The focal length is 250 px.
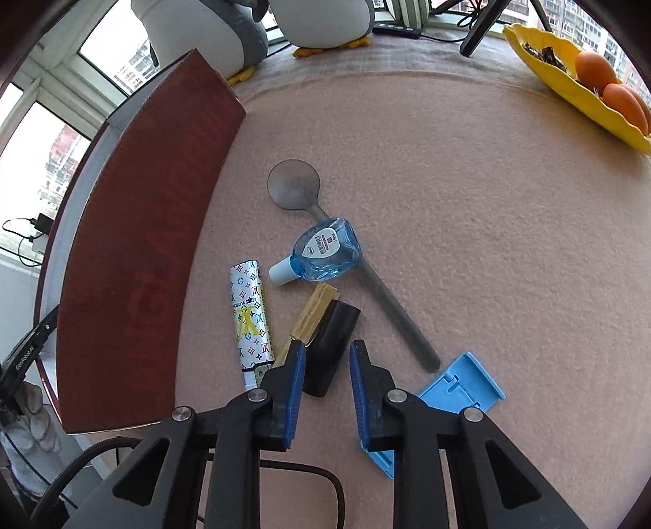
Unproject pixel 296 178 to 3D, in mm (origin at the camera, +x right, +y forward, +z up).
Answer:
(-21, 165, 73)

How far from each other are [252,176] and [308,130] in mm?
62

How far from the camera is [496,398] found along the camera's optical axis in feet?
0.336

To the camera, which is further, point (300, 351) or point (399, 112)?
point (399, 112)

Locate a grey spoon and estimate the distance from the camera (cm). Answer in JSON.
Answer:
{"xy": [293, 185], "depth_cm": 16.3}

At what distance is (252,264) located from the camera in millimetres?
156

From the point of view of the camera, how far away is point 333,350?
0.127 metres

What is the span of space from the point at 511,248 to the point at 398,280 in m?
0.076

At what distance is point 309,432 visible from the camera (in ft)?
0.428

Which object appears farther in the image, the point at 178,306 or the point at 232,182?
the point at 232,182

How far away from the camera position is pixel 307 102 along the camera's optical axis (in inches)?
7.76

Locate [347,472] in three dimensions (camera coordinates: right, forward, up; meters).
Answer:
(0.013, 0.118, -0.112)

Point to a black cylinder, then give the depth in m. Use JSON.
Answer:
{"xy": [332, 325], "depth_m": 0.128}

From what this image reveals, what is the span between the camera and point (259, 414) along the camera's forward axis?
0.230ft

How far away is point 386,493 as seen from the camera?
0.353ft

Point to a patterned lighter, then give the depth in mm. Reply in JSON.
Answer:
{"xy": [247, 313], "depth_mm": 147}

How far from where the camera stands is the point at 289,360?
0.325ft

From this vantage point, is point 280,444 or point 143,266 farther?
point 143,266

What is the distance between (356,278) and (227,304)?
90 mm

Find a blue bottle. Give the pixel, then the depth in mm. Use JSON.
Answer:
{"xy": [325, 252], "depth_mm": 130}

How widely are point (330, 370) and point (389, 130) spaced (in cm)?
17.4
